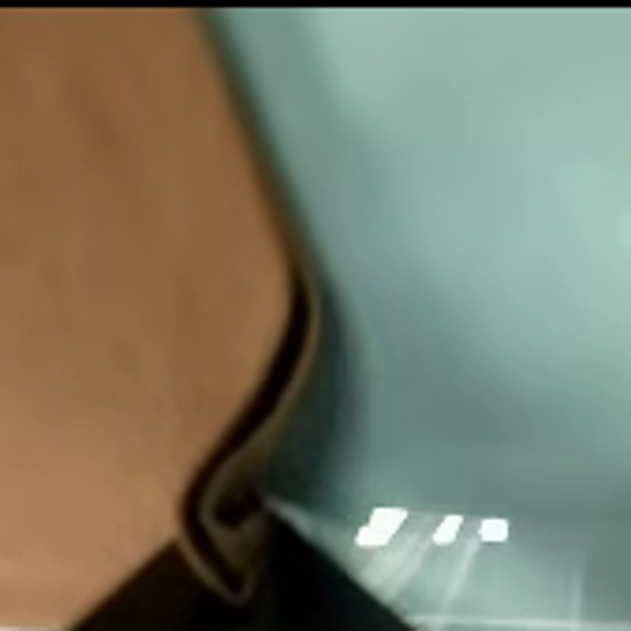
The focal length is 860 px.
Depth-wise, which is further back, the spot at <528, 416> or the spot at <517, 169>?
[A] the spot at <528, 416>
[B] the spot at <517, 169>

[A]

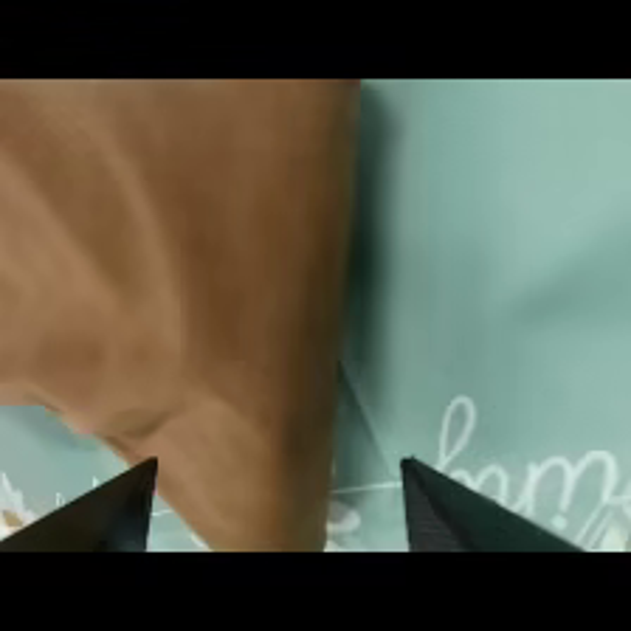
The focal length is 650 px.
Depth-wise, which is further back, the spot at <494, 452> or the spot at <621, 333>?
[A] the spot at <494, 452>
[B] the spot at <621, 333>

[A]

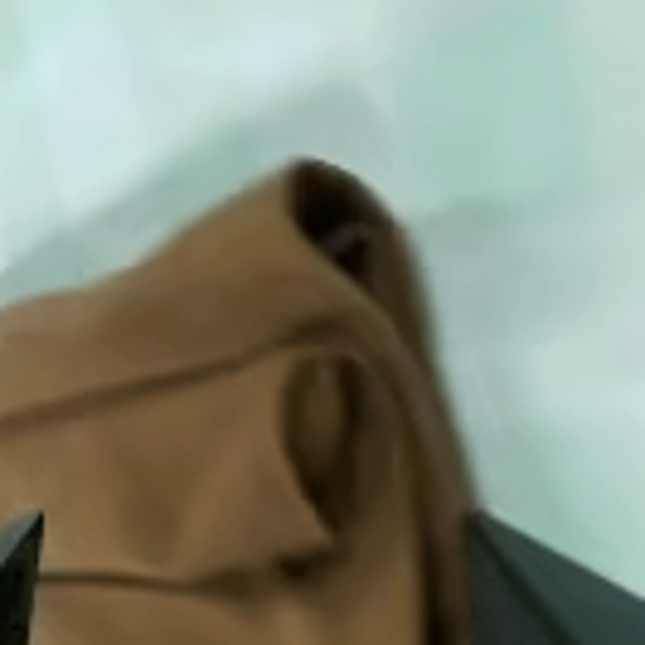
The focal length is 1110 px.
Depth-wise, which is further back, the spot at <31, 89> or the spot at <312, 152>?
[A] the spot at <312, 152>
[B] the spot at <31, 89>

[B]

